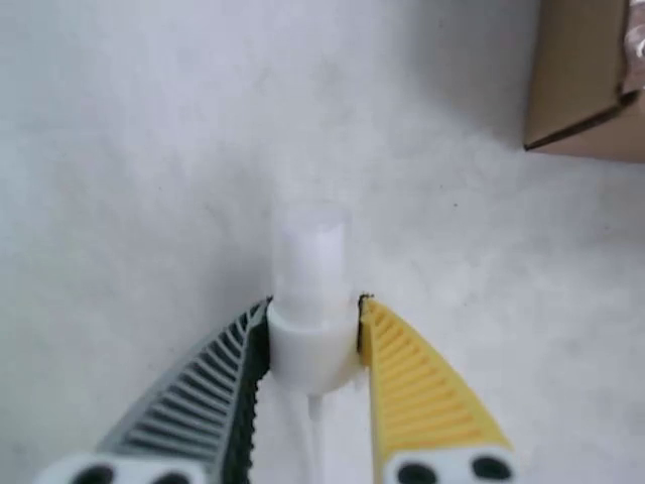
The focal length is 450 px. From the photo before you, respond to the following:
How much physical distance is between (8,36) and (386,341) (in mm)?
165

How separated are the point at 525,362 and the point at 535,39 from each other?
10.3 cm

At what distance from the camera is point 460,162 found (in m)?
0.148

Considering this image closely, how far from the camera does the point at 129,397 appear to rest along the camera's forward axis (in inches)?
6.30

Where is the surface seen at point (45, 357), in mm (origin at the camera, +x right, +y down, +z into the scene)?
(-97, 39, 159)

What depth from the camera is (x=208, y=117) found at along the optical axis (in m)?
0.156

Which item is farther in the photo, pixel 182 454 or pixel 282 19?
pixel 282 19

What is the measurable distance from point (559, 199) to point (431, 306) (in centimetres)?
5.3

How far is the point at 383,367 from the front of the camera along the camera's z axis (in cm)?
10.3

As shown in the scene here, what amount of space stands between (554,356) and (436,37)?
4.30 inches

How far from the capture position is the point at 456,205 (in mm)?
148

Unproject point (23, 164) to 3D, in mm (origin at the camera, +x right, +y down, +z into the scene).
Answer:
(-107, -29, 162)

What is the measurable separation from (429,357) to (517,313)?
2.23 inches

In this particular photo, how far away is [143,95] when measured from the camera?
158 millimetres

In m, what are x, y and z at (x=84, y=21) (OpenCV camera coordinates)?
(-0.084, -0.078, 0.159)

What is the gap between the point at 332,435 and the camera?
15.1 cm

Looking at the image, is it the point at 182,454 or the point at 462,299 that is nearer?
the point at 182,454

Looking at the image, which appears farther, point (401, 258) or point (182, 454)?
point (401, 258)

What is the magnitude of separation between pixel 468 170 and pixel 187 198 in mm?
94

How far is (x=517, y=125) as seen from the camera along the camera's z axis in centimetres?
14.6

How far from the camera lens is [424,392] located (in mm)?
94
